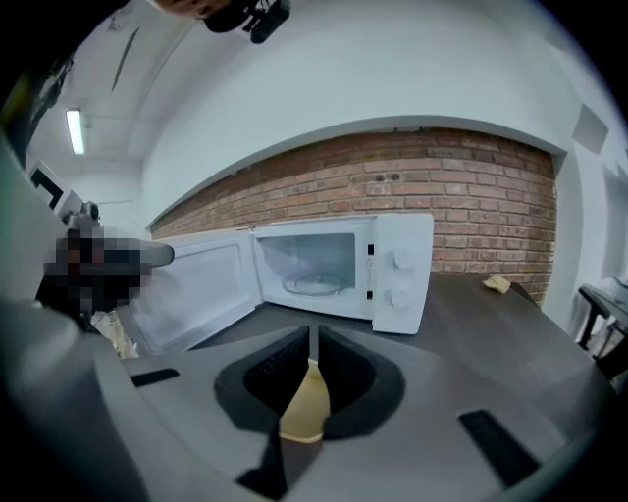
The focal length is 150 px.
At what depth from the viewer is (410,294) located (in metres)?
0.235

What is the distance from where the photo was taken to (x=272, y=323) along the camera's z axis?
356 mm

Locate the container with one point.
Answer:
[301,406]

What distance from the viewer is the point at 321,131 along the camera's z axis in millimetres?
533

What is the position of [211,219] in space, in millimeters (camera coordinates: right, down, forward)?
(-873, -297, 1105)

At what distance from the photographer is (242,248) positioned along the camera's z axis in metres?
0.375

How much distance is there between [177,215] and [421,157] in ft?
7.710

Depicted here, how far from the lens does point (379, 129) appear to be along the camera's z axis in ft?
1.660

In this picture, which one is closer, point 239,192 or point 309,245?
point 309,245

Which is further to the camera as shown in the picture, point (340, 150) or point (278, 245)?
point (340, 150)

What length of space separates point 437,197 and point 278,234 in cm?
66.4

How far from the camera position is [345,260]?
1.834 ft

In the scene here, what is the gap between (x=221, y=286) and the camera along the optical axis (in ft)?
1.064

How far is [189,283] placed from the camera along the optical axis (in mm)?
258

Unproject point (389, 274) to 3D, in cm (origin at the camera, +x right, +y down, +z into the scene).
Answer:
(13.9, 3.8, 25.3)

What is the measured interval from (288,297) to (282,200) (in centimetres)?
58.9

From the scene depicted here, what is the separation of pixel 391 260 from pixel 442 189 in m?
0.557

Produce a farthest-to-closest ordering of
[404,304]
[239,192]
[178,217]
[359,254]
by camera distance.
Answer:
[178,217] → [239,192] → [359,254] → [404,304]
